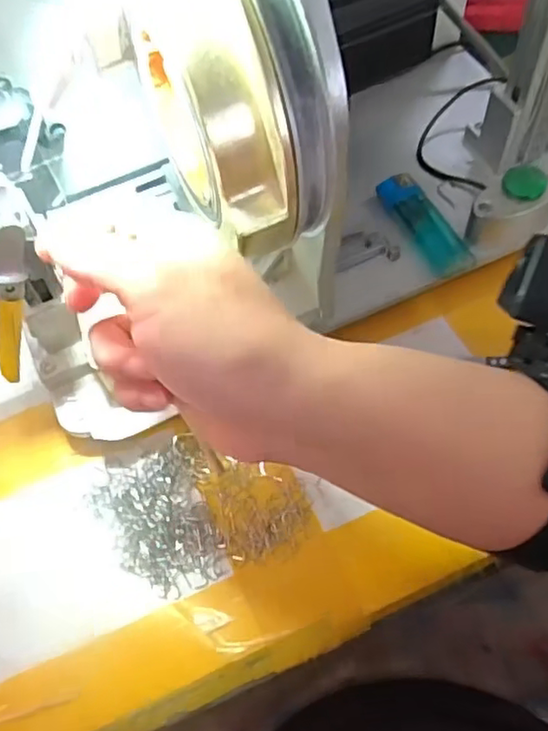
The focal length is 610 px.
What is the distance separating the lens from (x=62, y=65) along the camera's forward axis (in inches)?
9.87

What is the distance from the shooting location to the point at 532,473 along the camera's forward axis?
0.652 ft

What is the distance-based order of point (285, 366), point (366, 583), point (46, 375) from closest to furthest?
point (285, 366)
point (366, 583)
point (46, 375)

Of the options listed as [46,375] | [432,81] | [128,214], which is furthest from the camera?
[432,81]

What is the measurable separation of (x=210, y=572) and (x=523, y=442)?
0.166m

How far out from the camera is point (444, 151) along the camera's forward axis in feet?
1.378

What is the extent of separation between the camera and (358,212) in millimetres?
388

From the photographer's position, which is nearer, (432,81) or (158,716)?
(158,716)

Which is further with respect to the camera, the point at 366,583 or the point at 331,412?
the point at 366,583

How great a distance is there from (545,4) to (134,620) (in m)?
0.370

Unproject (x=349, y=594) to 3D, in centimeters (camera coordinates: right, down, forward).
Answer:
(3.6, 11.1, 28.7)

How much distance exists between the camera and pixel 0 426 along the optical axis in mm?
344

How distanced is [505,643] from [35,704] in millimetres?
348

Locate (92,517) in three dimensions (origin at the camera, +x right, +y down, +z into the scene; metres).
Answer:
(-0.095, 0.080, 0.312)

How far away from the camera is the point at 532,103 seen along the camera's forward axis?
0.377m

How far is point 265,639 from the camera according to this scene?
27.3cm

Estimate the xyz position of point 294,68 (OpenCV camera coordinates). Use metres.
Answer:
(0.006, -0.092, 0.207)

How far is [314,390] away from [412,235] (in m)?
0.213

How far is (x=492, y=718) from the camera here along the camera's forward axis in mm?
372

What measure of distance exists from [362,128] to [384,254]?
0.366 feet

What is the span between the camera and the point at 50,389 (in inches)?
13.04

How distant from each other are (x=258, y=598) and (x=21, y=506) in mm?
137

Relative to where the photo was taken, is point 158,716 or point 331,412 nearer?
point 331,412
